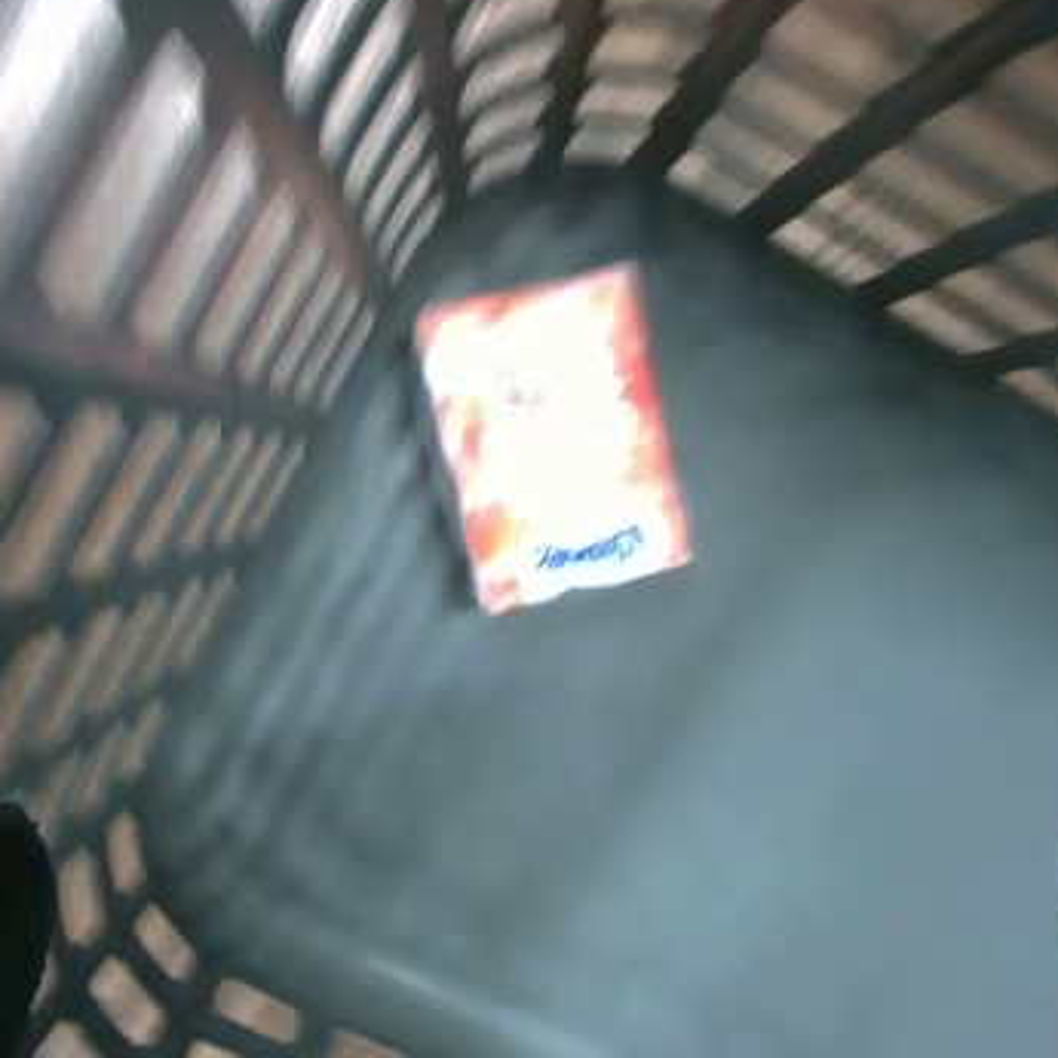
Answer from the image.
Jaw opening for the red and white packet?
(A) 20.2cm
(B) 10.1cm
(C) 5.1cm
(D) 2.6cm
C

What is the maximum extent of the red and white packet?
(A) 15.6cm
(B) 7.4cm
B

